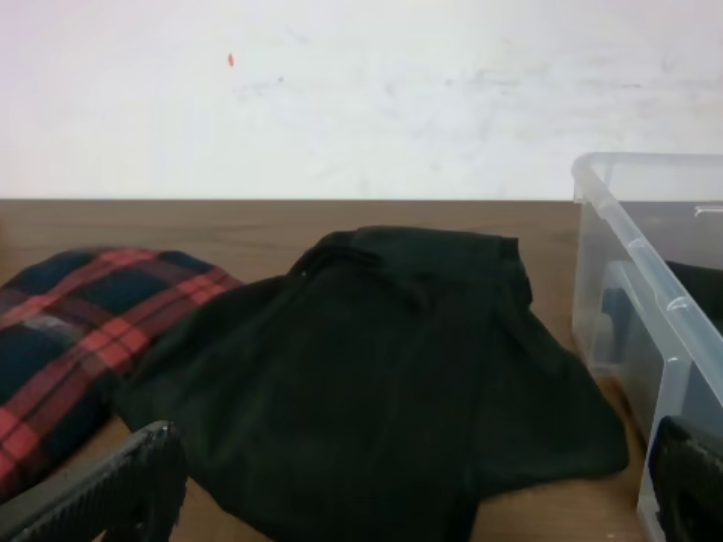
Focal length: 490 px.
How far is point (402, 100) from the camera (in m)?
0.55
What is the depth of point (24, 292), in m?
0.35
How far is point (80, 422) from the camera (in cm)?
28.7
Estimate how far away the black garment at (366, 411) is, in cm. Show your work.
Real size ≈ 21.8 cm
Edge pixels: (215, 497), (535, 317)
Size in pixels = √((535 - 215)² + (497 - 317)²) = 367 px
Distance from the camera = focal length × real size / size in pixels = 490 × 21.8 / 367 = 29.1 cm
